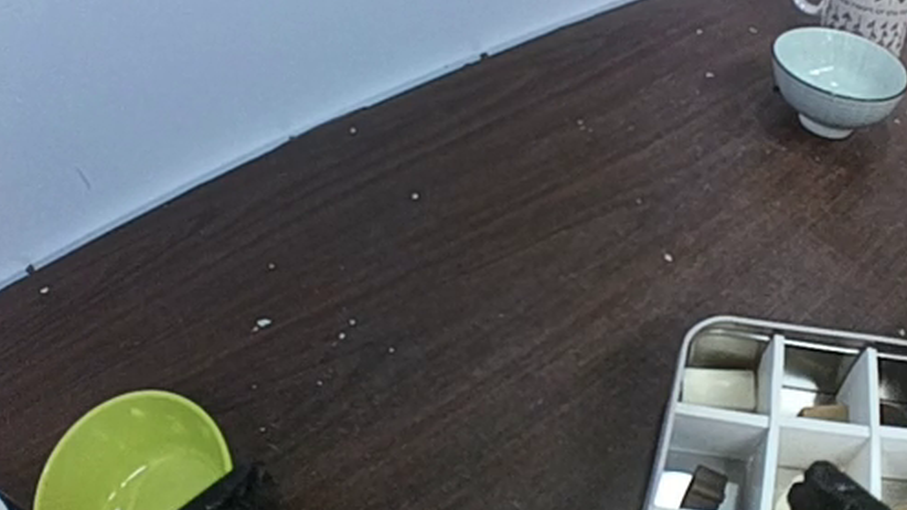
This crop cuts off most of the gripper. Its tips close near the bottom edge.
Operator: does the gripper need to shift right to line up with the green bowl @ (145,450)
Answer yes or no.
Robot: no
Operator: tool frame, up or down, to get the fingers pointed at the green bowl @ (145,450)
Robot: down
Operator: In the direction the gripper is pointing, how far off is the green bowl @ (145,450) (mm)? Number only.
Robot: 111
